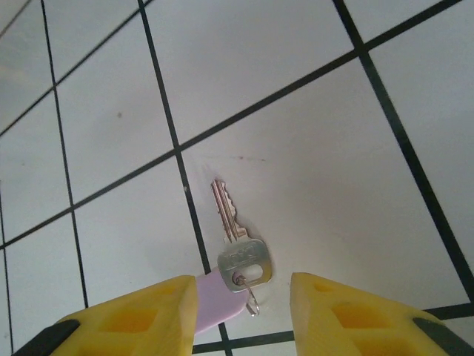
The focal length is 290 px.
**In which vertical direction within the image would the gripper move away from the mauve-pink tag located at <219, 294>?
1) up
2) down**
1

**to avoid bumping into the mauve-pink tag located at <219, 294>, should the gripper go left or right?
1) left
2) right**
2

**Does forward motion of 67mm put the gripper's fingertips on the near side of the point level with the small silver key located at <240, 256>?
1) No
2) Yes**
1

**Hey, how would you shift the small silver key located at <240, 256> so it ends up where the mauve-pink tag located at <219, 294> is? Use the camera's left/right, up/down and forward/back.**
Left: 9mm, down: 18mm, forward: 3mm.

